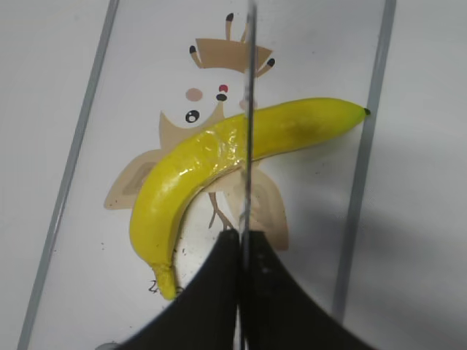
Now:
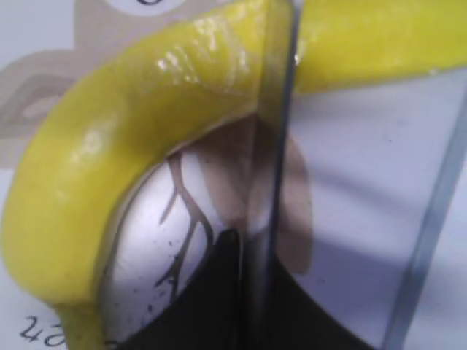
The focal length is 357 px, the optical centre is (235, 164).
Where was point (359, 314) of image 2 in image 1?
[322, 260]
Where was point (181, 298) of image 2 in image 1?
on the gripper
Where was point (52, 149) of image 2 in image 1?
[162, 182]
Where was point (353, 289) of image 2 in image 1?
[317, 246]
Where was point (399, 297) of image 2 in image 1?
[345, 250]
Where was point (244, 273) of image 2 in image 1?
on the gripper
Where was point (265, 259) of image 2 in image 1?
on the gripper
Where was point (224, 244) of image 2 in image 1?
on the gripper
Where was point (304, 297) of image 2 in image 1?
on the gripper
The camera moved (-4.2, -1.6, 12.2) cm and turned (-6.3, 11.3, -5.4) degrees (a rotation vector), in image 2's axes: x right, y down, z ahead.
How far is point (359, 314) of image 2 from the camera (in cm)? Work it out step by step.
Same point in image 1: (322, 260)
Lens distortion: small
With the camera's turn undone = (322, 260) rotated by (6.3, -11.3, 5.4) degrees = (242, 221)
Parallax in x = 242 - 359 = -117 px
Pixels from centre = 242 - 235 = 7 px
Depth = (focal length * move right - pixels from centre * move ahead) / parallax = (357 * (-4.2) - 7 * 12.2) / (-117) = (-1499.4 - 85.4) / (-117) = -1584.8 / (-117) = 13.5 cm
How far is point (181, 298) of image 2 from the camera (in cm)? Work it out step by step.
Same point in image 1: it moves with the camera, so can't triangulate
Estimated depth: about 7.9 cm
